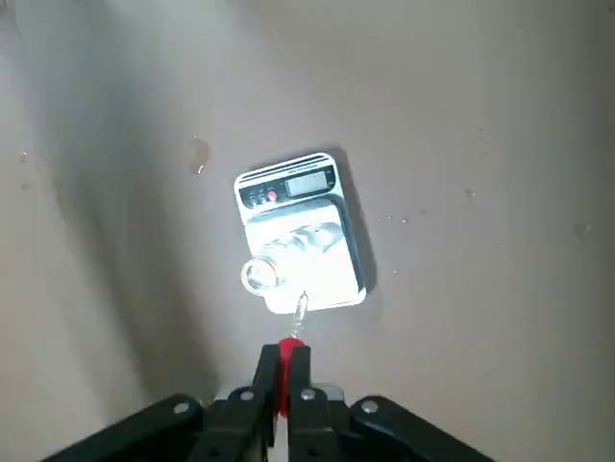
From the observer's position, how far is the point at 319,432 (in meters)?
0.085

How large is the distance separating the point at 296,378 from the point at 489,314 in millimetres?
424

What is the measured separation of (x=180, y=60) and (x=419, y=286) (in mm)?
456

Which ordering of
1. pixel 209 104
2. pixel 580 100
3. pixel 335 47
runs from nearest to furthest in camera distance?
pixel 580 100 → pixel 335 47 → pixel 209 104

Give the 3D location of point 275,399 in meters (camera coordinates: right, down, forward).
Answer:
(-0.011, 0.054, 0.120)

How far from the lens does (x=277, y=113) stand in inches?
19.57

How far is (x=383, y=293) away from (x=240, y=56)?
372 millimetres

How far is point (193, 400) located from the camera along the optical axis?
10.5cm

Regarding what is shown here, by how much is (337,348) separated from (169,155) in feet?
1.260

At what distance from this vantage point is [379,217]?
48.6 cm

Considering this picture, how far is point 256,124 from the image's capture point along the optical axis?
1.672ft

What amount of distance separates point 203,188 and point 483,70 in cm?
39.9

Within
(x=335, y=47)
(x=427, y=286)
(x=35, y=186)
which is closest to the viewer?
(x=335, y=47)

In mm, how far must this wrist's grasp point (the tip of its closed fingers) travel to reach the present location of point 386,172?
357

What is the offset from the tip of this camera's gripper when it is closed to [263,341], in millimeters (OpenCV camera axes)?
(-62, 116, 428)

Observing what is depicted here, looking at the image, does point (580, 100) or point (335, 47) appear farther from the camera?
point (335, 47)

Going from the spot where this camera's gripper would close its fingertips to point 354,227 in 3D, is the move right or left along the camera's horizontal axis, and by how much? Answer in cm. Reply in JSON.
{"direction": "right", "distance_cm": 6.9}

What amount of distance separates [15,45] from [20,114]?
107 millimetres

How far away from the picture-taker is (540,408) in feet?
1.560

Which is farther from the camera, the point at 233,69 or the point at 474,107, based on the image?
the point at 233,69

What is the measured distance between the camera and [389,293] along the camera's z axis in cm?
50.4

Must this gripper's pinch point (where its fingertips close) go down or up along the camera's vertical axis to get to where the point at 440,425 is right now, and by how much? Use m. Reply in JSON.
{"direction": "down", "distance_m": 0.220}

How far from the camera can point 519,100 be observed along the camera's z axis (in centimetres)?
40.9

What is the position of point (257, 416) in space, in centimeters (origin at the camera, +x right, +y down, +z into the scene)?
(-1.4, 4.9, 9.9)

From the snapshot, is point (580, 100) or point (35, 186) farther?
point (35, 186)

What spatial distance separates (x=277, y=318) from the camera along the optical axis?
56.7 centimetres

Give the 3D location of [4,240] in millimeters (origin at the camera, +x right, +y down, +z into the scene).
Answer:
(-593, 15, 719)
